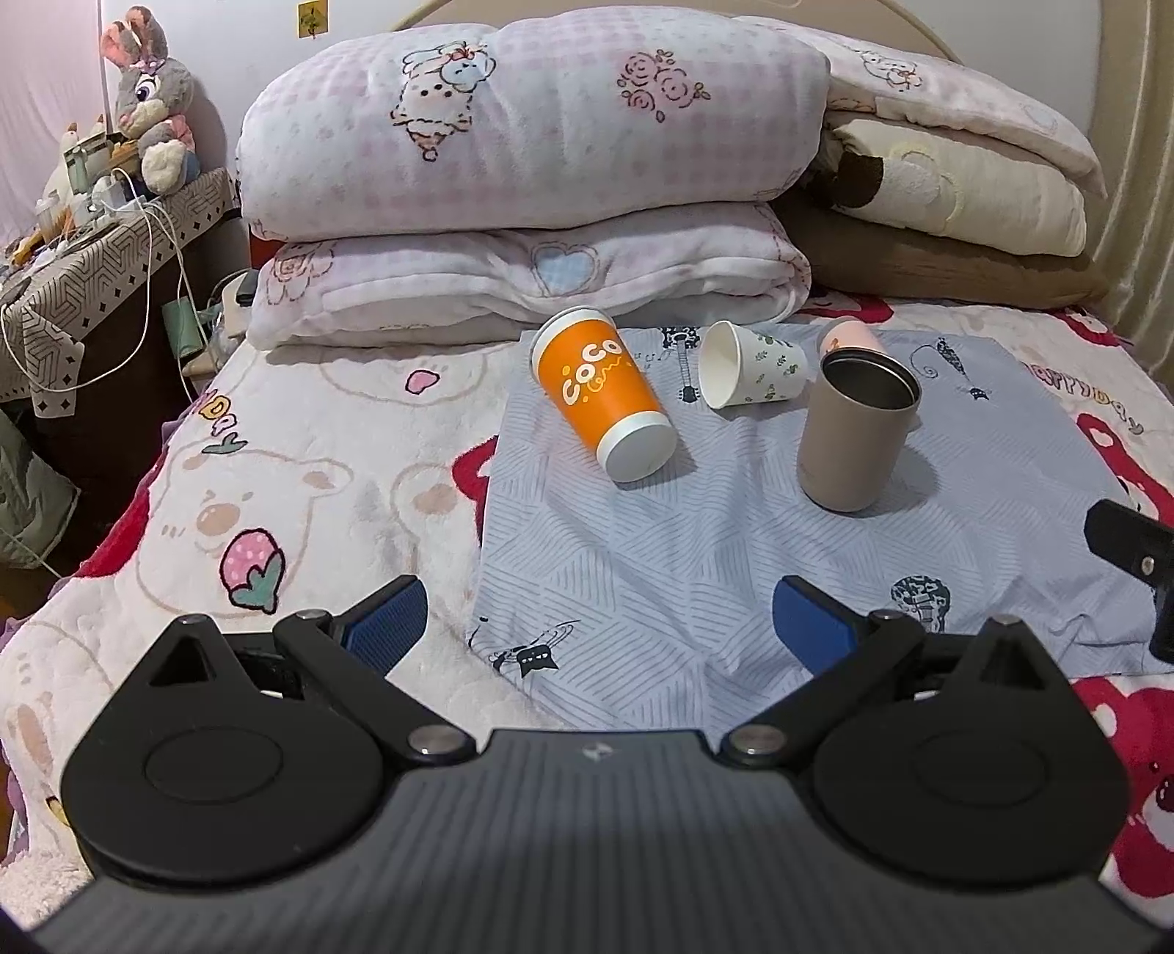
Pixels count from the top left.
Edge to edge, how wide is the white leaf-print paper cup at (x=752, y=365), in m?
0.06 m

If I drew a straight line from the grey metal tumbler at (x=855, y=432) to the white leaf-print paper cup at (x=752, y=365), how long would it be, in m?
0.12 m

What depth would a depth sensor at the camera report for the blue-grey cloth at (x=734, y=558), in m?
0.34 m

